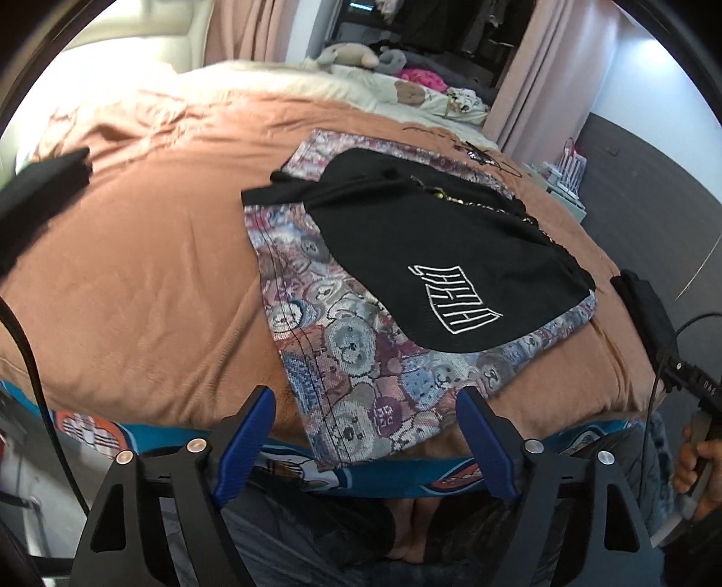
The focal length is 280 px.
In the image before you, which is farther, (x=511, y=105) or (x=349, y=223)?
(x=511, y=105)

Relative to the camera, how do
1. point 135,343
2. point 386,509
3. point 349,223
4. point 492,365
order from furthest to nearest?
point 386,509
point 349,223
point 492,365
point 135,343

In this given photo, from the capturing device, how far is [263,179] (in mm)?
326

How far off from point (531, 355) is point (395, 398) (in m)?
0.13

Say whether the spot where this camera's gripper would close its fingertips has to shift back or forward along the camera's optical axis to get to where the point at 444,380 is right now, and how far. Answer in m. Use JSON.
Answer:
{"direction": "forward", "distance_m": 0.048}

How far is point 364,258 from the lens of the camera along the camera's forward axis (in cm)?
24.6

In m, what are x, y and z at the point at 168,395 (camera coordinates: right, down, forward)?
(-0.116, 0.049, 0.132)

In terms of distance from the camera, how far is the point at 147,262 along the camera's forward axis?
0.618 feet

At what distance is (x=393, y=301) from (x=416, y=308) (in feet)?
0.07

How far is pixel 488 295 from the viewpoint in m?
0.26

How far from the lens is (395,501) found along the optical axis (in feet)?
1.34

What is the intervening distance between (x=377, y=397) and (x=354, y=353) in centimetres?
2.9

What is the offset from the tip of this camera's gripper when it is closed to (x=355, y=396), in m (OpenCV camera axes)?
(-0.004, 0.012, 0.021)

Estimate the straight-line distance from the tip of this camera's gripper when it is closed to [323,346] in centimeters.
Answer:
3.5

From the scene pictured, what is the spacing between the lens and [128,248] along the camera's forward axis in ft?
0.63

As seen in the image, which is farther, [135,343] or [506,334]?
[506,334]

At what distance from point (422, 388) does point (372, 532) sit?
0.958ft

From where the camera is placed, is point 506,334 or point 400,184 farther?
point 400,184

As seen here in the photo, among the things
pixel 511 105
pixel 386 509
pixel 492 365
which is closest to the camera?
pixel 492 365

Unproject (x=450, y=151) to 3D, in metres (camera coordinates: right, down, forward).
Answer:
(0.237, -0.436, 0.638)

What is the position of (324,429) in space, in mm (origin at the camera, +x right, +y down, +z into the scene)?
(-20, 60, 135)

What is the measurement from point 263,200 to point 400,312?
192 mm

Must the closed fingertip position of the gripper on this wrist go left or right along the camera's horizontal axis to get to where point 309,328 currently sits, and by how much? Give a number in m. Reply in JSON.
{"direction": "left", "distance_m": 0.031}

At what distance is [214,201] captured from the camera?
267 millimetres

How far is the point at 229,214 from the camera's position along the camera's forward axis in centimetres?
25.6

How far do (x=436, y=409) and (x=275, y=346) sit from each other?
110 millimetres

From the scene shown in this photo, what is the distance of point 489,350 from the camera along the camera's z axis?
0.20 meters
